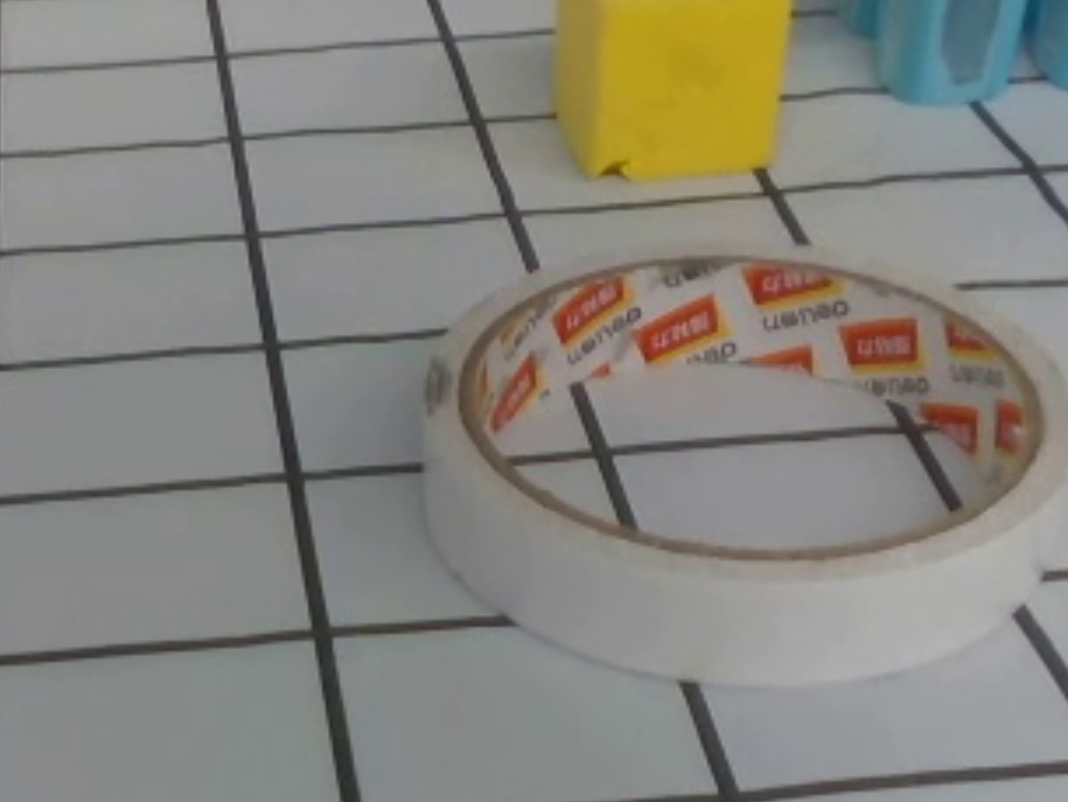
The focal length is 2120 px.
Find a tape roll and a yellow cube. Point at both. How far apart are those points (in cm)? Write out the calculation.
Tape roll: at (632, 597), depth ≈ 29.6 cm
Yellow cube: at (670, 8), depth ≈ 39.7 cm
Offset across the image ≈ 11.8 cm
Depth offset = 39.7 − 29.6 = 10.1 cm
Total distance = √(offset across the image² + depth offset²) = √(11.8² + 10.1²) = 15.5 cm
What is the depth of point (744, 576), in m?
0.290
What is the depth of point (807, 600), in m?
0.290
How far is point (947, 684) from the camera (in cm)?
29.9
